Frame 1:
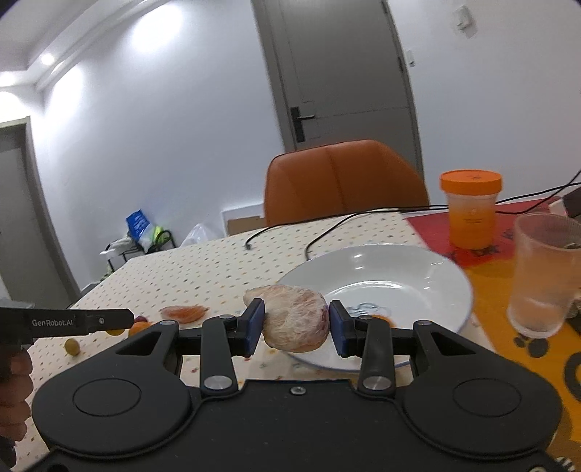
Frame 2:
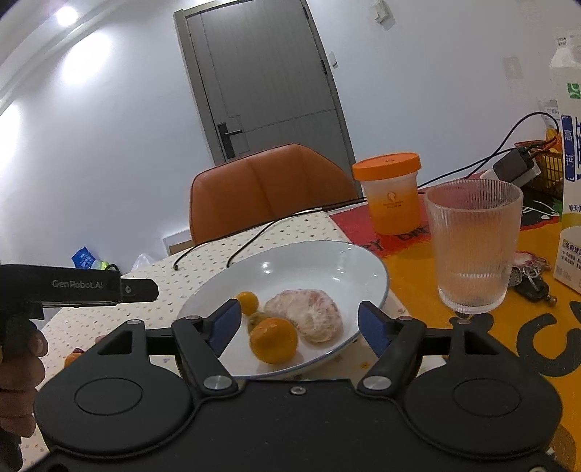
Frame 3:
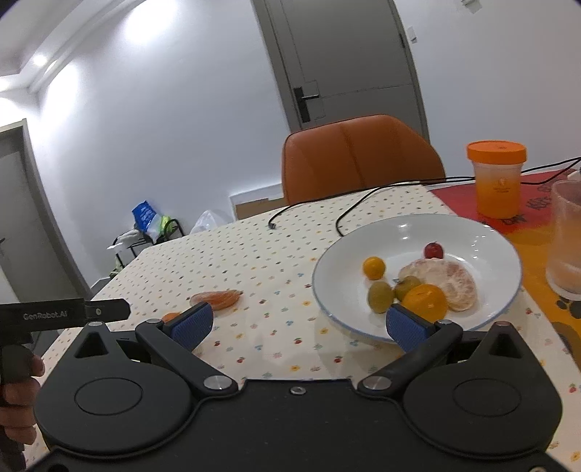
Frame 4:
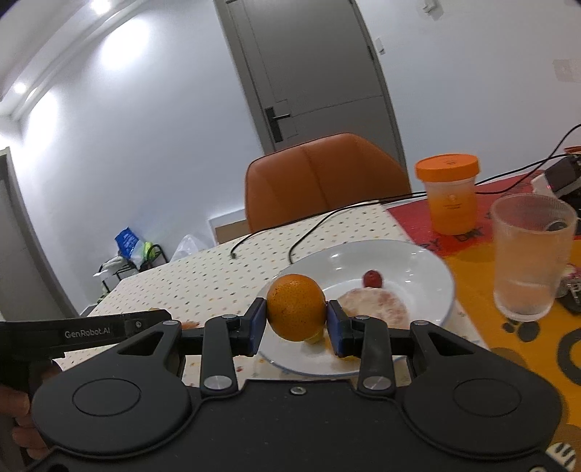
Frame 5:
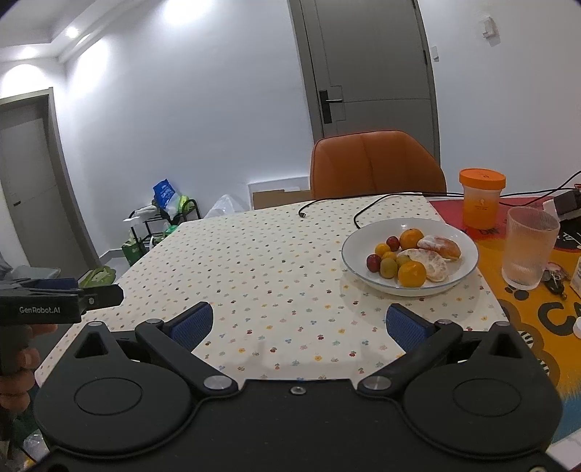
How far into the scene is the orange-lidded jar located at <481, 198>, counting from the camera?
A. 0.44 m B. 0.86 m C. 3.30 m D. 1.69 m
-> A
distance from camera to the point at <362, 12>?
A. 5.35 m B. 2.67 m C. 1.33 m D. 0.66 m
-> C
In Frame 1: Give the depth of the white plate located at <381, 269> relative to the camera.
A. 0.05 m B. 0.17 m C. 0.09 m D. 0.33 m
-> D
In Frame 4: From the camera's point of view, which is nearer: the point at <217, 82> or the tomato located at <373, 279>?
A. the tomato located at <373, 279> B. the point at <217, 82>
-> A
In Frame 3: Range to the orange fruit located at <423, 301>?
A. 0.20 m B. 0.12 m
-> A
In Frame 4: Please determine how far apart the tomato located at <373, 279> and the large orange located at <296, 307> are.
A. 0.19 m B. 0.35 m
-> A
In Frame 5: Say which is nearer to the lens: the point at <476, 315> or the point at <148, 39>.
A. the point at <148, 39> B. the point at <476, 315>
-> B
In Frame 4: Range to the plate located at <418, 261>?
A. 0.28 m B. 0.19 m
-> A
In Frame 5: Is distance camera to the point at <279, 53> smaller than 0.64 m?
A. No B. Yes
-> A
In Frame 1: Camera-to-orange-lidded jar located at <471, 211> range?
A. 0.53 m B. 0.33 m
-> B
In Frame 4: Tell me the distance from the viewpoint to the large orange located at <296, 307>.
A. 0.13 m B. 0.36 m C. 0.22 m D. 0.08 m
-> A
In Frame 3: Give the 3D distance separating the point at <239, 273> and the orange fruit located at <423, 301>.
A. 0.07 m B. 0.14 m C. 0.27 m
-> C
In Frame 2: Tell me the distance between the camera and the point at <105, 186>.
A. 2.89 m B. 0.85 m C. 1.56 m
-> C
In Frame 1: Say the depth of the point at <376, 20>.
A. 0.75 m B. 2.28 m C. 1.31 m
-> C
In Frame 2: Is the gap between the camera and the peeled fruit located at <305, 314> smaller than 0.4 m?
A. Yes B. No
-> A
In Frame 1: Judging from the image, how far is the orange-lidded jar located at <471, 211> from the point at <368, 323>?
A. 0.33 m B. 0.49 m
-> A
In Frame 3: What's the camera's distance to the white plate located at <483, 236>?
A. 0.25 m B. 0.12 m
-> A
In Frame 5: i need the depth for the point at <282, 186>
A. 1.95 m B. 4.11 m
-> A
